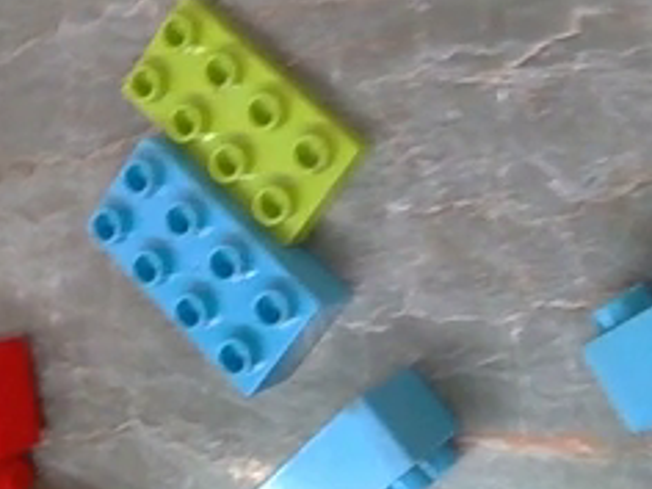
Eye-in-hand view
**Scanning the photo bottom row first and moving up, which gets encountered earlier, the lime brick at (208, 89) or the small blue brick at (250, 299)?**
the small blue brick

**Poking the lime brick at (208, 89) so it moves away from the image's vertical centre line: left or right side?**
right

